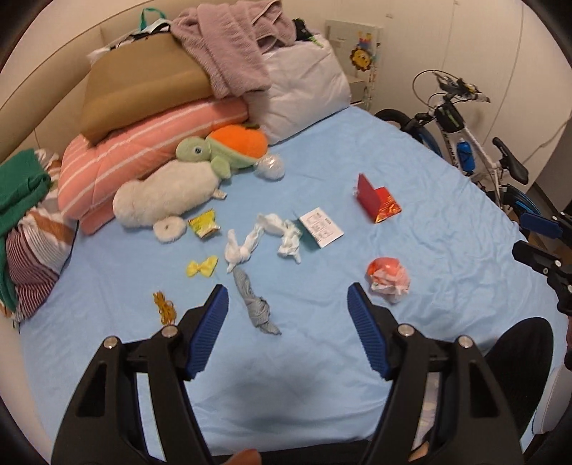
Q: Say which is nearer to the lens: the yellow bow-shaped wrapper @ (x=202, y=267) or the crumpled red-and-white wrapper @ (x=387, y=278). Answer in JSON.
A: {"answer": "crumpled red-and-white wrapper"}
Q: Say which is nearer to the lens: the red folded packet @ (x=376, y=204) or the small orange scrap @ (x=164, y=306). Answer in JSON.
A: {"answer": "small orange scrap"}
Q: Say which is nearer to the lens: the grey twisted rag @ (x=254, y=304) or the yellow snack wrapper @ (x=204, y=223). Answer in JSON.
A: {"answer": "grey twisted rag"}
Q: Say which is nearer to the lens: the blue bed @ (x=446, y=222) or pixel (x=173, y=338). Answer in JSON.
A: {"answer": "pixel (x=173, y=338)"}
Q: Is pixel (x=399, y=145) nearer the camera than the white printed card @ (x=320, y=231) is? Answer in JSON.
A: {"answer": false}
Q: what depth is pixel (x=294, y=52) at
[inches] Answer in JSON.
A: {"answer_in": 19.6}
